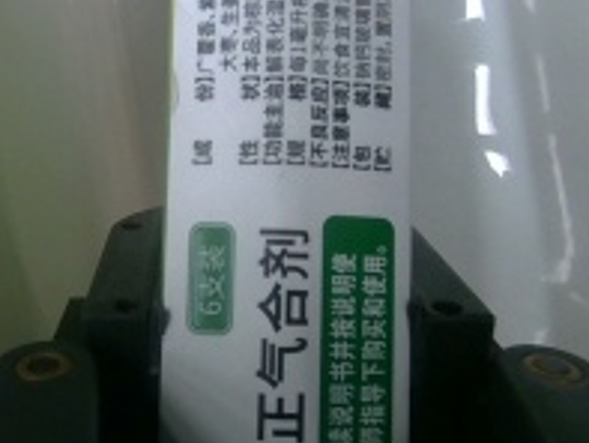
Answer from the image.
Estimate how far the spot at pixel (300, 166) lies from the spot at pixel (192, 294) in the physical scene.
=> 1.9 cm
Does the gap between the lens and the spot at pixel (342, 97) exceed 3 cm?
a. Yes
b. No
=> a
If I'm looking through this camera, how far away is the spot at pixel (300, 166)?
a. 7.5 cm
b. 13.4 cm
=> a
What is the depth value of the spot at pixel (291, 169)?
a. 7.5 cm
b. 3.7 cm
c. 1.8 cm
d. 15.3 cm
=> a
